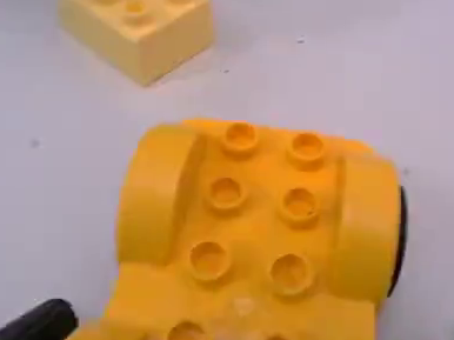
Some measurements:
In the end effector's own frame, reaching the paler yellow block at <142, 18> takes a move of 1.6 inches left, 1.9 inches up and 3.1 inches forward.
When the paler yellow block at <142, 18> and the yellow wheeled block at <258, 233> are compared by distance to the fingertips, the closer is the yellow wheeled block.
